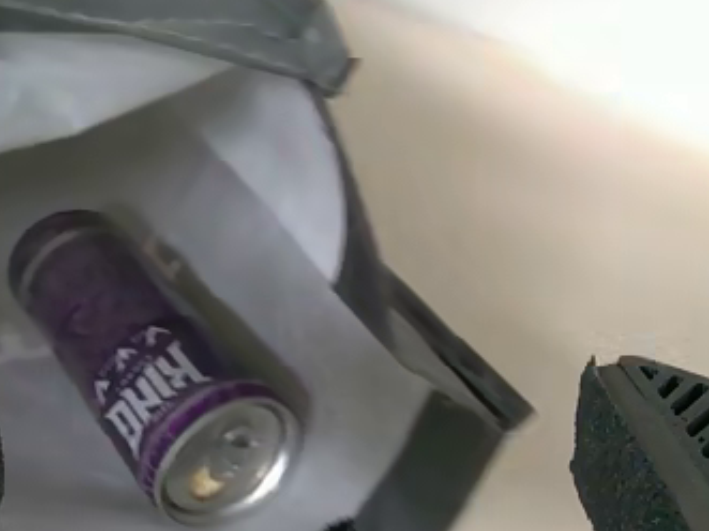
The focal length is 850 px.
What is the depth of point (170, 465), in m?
0.28
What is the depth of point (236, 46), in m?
0.17
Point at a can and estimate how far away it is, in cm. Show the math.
Position in the image: (206, 437)
Endpoints: (95, 413), (196, 317)
Span in the image = √((196 − 95)² + (413 − 317)²) = 139 px
Actual span ≈ 4.9 cm
Distance = focal length × actual span / span in the image = 850 × 4.9 / 139 = 30.0 cm
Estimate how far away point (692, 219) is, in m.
0.37
